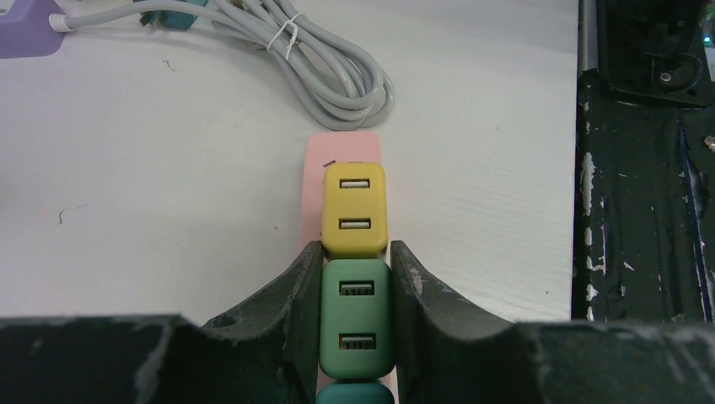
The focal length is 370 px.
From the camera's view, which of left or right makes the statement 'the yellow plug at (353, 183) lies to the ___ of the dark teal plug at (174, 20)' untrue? left
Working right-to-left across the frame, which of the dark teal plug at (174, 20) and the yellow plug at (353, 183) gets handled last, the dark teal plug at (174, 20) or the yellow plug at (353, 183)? the dark teal plug
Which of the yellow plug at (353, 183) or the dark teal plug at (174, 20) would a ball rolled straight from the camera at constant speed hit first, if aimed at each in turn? the yellow plug
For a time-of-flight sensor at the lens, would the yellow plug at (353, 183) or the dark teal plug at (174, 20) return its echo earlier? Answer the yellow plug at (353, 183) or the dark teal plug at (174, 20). the yellow plug
